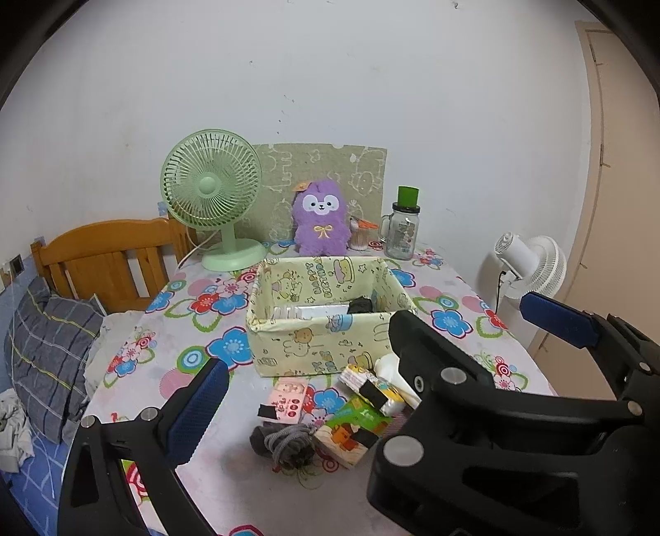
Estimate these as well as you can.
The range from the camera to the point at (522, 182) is 28 inches.
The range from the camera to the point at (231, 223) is 20 inches.
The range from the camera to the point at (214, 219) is 19 inches.
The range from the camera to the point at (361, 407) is 10 inches.
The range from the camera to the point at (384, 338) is 12 inches.
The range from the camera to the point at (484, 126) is 24 inches.
